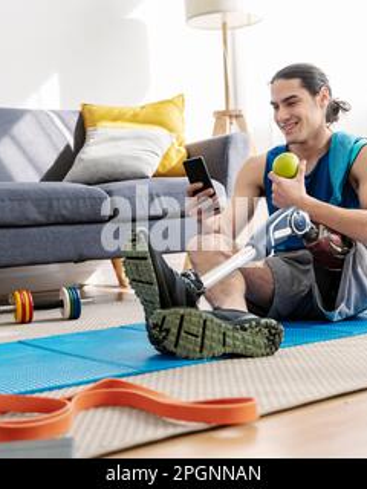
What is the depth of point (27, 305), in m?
2.344
